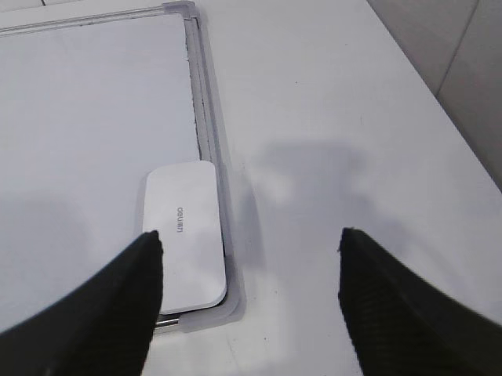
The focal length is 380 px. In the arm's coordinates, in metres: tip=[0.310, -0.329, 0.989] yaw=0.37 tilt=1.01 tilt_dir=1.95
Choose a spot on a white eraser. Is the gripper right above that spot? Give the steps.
White eraser: pixel (185, 236)
Spot straight below the gripper: (247, 355)
Error right in the picture ~ -0.047 m
Error up in the picture ~ 0.080 m
Picture right, in the arm's axes = (cos(yaw), sin(yaw)) = (cos(0.37), sin(0.37)) = (0.932, 0.362)
Picture up, in the arm's axes = (-sin(yaw), cos(yaw)) = (-0.362, 0.932)
Move = error right * picture right + error up * picture up = -0.047 * (0.932, 0.362) + 0.080 * (-0.362, 0.932) = (-0.073, 0.058) m
Target = tip + move = (0.310, -0.329) + (-0.073, 0.058) = (0.237, -0.271) m
Distance to move = sqrt((-0.073)**2 + 0.058**2) = 0.093 m
Lined up (within 0.02 m)? 0.093 >= 0.02, so no
